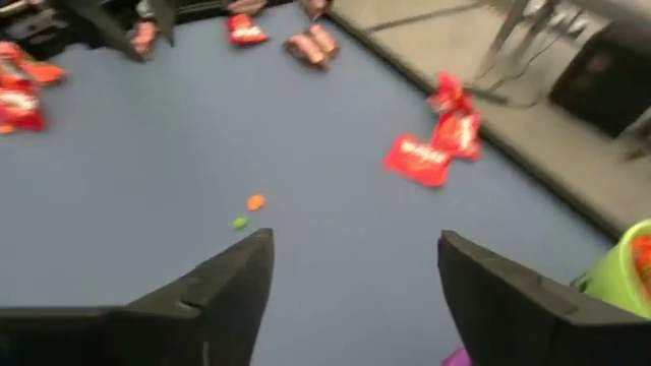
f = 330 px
Hey, which is nearer the camera, pixel (488, 148) or pixel (95, 189)?
pixel (95, 189)
Range to pixel (216, 42)? Measure in inches. Roughly is fine.
approx. 23 inches
the camera and pixel (497, 31) less than 300 inches apart?
yes
At what distance from the camera does pixel (158, 59) appear? Measure in inches. Roughly is fine.
approx. 21 inches
Determine whether pixel (363, 302) is located at a distance greater than 7 inches from the camera.
yes
distance from camera to pixel (579, 55)? Measure in inches. Roughly is fine.
approx. 77 inches
How far apart, point to point, are pixel (488, 148) and pixel (497, 31)? Measure in inches. Roughly is fine.
approx. 112 inches
Straight-line distance, pixel (363, 302) to pixel (579, 55)? Measure in inches. Roughly is fine.
approx. 93 inches
